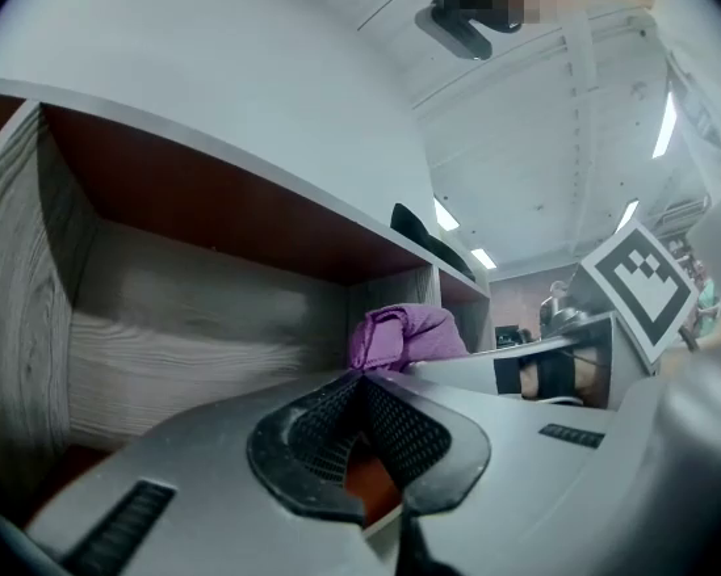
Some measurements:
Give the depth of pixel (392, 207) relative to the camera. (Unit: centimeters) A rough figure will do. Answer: ~39 centimetres
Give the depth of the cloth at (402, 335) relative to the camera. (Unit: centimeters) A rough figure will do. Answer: ~14 centimetres
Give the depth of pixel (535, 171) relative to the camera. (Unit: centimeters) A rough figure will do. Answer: ~152 centimetres
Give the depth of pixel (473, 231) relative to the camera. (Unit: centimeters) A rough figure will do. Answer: ~282 centimetres
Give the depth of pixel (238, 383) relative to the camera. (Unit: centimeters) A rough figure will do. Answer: ~16 centimetres
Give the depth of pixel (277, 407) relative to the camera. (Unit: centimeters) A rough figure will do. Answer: ~7 centimetres
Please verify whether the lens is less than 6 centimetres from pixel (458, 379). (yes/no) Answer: No
